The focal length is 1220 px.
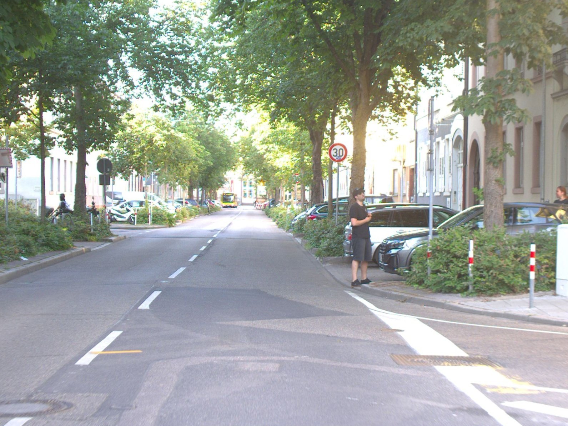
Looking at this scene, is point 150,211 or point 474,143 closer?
point 474,143

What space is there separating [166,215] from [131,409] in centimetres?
6104

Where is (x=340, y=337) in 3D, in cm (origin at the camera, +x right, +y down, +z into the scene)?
(66, 145, 1427)

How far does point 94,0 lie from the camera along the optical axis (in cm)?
3418

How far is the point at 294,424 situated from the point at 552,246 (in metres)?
13.1

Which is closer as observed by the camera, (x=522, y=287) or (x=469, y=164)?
(x=522, y=287)

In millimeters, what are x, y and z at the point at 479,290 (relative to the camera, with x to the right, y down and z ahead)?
(3138, 1235, 19634)

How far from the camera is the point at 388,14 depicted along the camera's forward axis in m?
31.2

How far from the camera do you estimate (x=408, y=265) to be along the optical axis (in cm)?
2287

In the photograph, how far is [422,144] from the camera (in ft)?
211

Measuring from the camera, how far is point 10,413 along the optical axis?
347 inches

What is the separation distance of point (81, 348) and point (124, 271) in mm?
14038

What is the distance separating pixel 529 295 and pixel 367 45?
12.4 m

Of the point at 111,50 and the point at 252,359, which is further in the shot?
the point at 111,50

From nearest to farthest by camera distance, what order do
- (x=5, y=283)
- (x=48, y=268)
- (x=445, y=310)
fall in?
(x=445, y=310), (x=5, y=283), (x=48, y=268)

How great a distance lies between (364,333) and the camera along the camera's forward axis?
14713 mm

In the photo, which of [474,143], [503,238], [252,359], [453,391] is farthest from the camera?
[474,143]

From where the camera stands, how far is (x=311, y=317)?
664 inches

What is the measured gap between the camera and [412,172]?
217 feet

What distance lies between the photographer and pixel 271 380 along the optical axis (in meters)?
10.6

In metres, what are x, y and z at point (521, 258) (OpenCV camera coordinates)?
(3.80, 0.72, 19.70)

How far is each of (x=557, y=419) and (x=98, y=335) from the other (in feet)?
21.5

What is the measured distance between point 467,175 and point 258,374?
4110 centimetres
